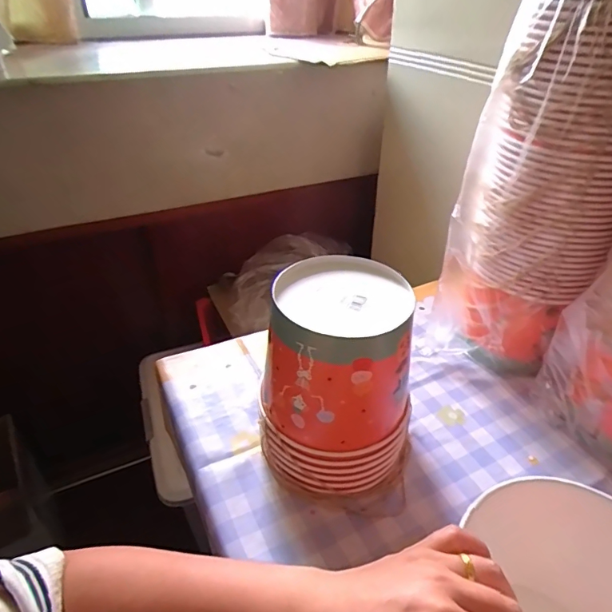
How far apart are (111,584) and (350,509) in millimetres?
236

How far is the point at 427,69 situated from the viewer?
0.998 meters

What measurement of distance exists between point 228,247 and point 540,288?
70.6 cm

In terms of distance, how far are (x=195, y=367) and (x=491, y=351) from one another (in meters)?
0.400

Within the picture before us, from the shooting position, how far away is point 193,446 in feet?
1.684

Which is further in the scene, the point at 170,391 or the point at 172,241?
the point at 172,241

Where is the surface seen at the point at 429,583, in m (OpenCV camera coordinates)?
(0.067, 0.150, 0.247)

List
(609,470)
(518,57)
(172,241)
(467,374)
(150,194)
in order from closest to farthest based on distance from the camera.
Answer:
1. (518,57)
2. (609,470)
3. (467,374)
4. (172,241)
5. (150,194)

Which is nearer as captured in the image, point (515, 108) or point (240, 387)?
point (515, 108)

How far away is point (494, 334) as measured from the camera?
23.41 inches

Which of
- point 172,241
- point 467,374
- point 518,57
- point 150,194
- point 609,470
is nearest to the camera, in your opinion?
point 518,57

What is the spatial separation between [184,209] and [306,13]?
116.8cm

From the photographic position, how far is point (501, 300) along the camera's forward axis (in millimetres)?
565

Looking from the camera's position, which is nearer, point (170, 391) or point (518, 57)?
point (518, 57)

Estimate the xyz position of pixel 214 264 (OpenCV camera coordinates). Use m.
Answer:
(-0.216, -0.097, 1.081)

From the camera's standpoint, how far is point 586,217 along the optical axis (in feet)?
1.581

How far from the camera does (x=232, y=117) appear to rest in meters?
0.981

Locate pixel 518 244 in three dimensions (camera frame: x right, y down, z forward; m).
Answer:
(0.241, -0.069, 0.519)

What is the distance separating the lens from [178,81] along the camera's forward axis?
2.737ft

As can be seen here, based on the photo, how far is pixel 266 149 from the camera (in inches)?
43.24

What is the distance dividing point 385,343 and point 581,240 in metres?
0.272

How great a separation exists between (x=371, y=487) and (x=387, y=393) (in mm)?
123

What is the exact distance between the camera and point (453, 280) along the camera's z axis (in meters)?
0.626
